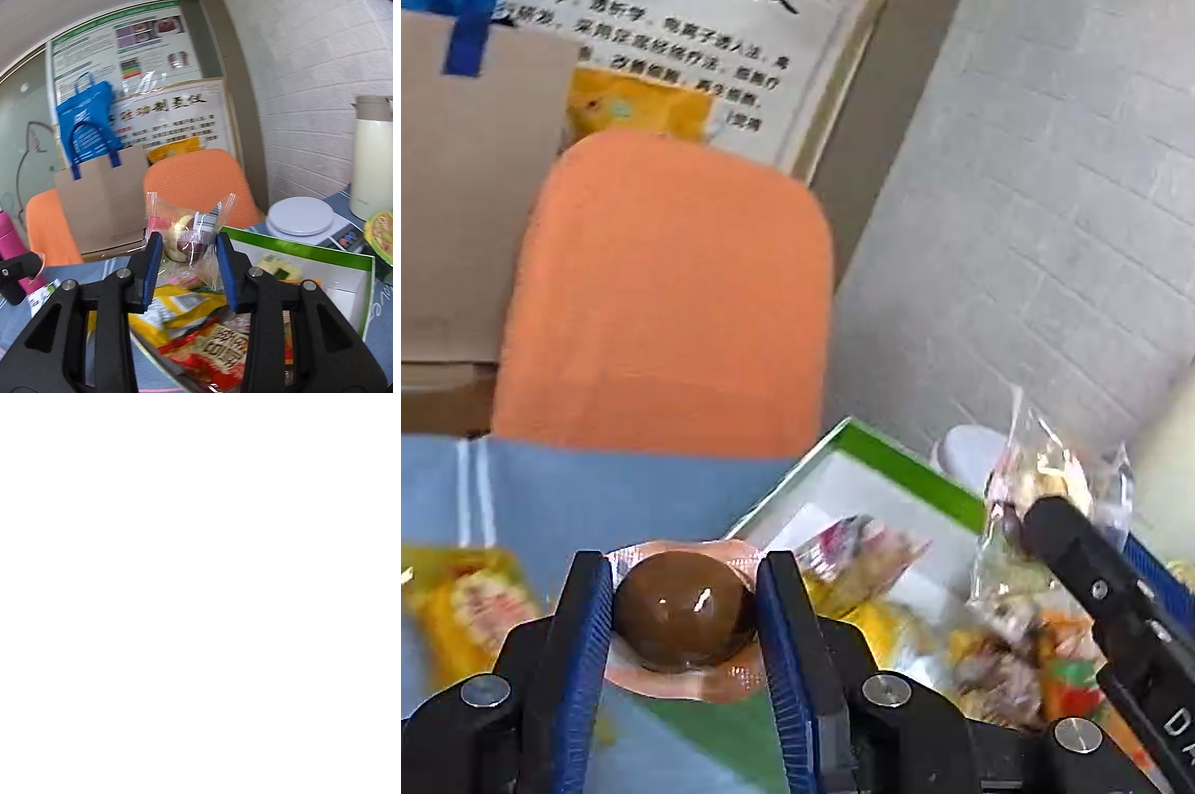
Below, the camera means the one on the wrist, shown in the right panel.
The brown braised egg at pixel x=684, y=603 has a depth from the camera of 11.1 cm.
Measured from the camera, the closer of the point at x=877, y=410 and the point at x=734, y=781 is the point at x=734, y=781.
From the brown braised egg at pixel x=684, y=603 to the bag at pixel x=1049, y=493 it is 14.6 cm.
